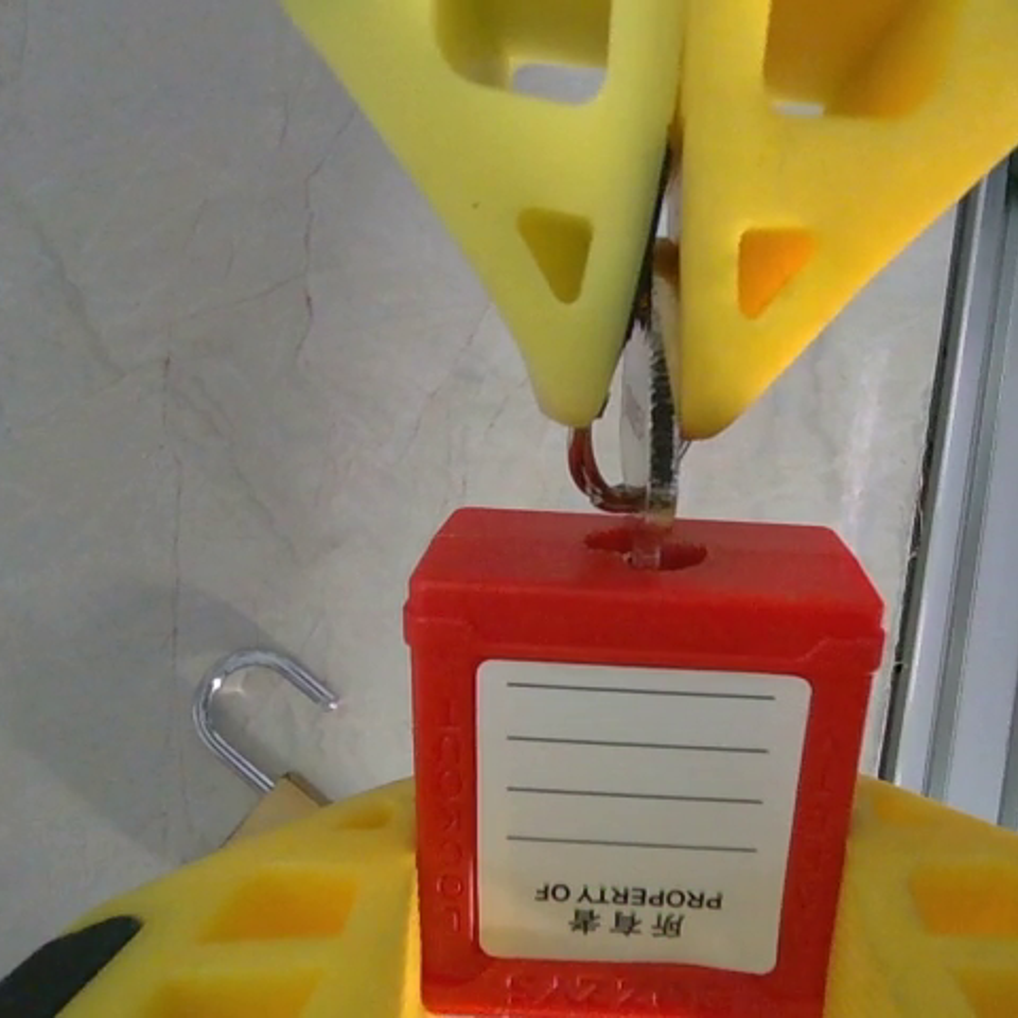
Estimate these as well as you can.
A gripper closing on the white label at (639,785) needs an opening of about 2.6 centimetres.
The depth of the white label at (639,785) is 6.9 centimetres.
